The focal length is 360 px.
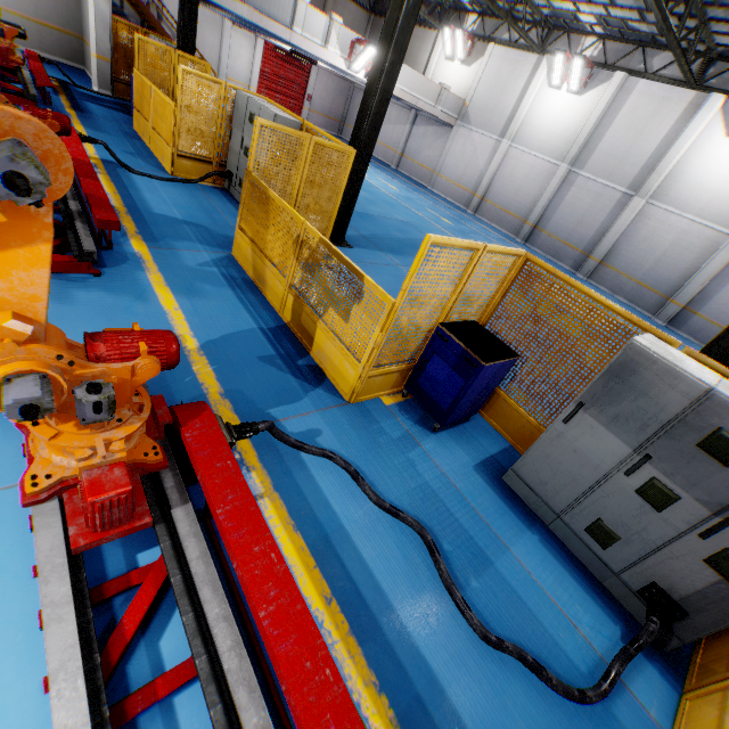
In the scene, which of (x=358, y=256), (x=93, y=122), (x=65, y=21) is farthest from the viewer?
(x=65, y=21)

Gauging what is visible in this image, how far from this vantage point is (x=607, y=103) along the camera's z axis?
55.2 ft

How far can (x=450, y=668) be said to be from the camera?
2.72 m

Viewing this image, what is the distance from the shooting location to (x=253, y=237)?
6082 millimetres

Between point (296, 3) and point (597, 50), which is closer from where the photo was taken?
point (296, 3)

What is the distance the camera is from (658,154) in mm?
15852

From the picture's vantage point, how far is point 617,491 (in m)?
3.60

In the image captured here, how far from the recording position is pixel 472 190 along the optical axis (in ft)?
74.1

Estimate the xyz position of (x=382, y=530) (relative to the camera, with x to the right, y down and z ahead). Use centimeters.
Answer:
(17, 155, 341)

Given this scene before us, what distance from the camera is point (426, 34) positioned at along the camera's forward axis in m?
23.8

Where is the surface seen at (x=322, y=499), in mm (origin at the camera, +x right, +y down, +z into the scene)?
(-393, 1275, 3443)

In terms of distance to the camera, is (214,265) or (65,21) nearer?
(214,265)

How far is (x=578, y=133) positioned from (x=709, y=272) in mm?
8883

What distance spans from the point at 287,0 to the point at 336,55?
283 centimetres

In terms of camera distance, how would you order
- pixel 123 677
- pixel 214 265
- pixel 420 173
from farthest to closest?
pixel 420 173 > pixel 214 265 > pixel 123 677

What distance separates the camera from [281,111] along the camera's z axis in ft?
26.6

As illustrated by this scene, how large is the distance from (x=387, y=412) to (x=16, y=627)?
3.64 metres

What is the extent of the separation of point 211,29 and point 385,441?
29.8 meters

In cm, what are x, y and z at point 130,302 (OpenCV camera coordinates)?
(-300, -80, 467)

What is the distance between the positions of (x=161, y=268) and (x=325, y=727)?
5.74 m

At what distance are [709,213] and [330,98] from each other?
87.2 ft

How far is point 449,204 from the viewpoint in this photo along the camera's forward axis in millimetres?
22469

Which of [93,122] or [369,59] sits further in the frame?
[369,59]
